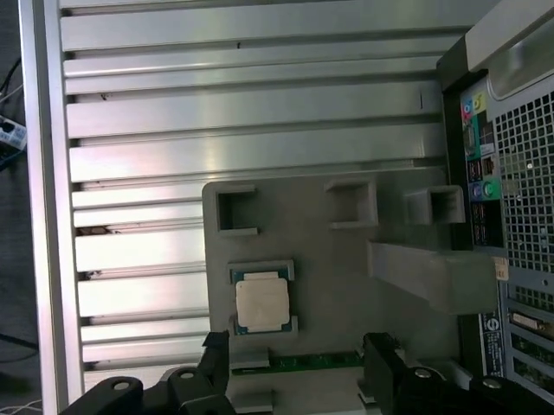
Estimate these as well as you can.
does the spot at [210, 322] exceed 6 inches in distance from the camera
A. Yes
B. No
A
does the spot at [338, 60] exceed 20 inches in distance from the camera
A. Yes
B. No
B
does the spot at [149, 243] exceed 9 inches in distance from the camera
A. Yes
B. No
A
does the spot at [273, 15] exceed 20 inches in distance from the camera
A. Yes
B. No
B
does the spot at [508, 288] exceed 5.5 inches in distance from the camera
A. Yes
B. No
A
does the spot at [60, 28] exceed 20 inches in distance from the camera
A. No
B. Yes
A
